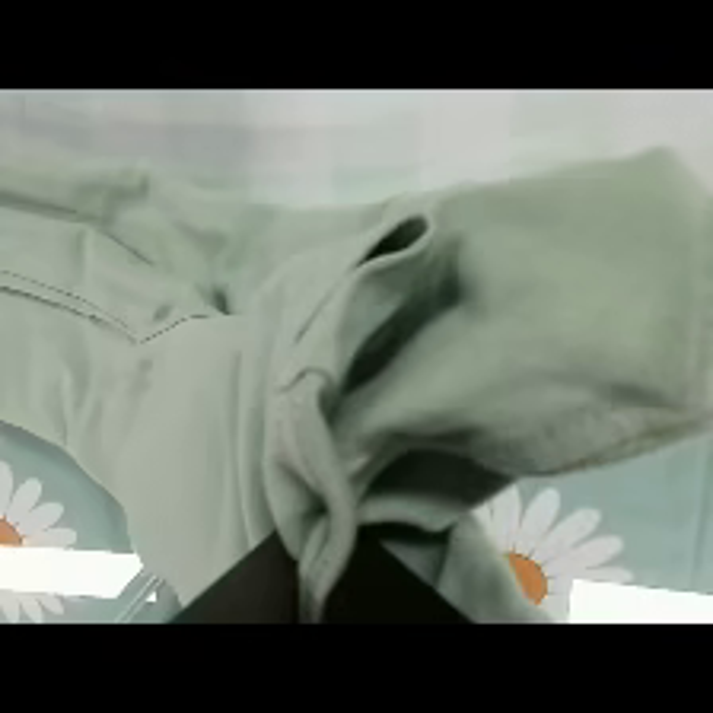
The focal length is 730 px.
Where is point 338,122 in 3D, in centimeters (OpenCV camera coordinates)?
(1.4, -12.5, 33.3)

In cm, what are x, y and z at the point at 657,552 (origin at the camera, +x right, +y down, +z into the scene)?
(17.4, 7.7, 36.6)

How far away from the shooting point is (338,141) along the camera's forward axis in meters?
0.336

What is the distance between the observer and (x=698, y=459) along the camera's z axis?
34.7 cm

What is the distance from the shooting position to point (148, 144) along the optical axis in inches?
14.08

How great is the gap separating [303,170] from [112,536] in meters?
0.245

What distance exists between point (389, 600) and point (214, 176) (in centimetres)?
26.7

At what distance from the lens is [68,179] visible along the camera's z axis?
371 millimetres

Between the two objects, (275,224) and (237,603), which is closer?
(237,603)

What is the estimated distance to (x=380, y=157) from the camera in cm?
33.4

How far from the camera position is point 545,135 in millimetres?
315

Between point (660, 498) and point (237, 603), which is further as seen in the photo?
point (660, 498)

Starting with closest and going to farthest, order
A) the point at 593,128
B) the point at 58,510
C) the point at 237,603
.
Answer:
the point at 237,603 < the point at 593,128 < the point at 58,510

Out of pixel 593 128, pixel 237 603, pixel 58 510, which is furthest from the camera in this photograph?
pixel 58 510

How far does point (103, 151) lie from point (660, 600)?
0.361 m

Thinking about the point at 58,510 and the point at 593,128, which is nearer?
the point at 593,128

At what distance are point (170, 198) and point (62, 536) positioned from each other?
223mm

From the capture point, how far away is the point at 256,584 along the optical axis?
149mm

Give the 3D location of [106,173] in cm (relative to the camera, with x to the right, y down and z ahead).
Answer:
(-10.1, -11.2, 36.6)

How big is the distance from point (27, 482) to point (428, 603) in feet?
1.191

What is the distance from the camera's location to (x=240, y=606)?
13.7 cm

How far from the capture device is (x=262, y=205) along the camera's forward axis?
1.161 ft

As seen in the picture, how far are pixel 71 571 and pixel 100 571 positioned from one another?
2.1 cm
